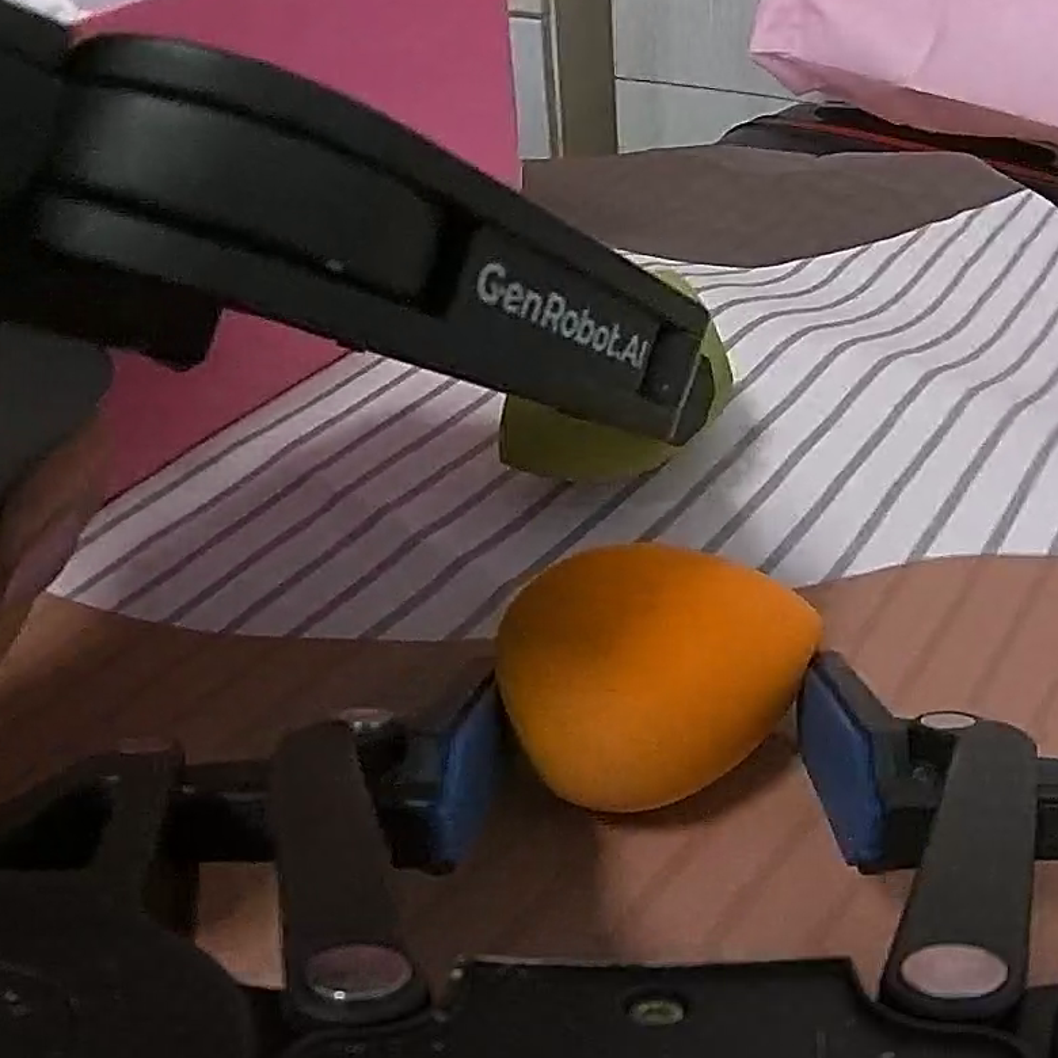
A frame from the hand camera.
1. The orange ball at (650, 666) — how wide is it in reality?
39 mm
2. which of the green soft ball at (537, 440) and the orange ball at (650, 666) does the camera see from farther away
the green soft ball
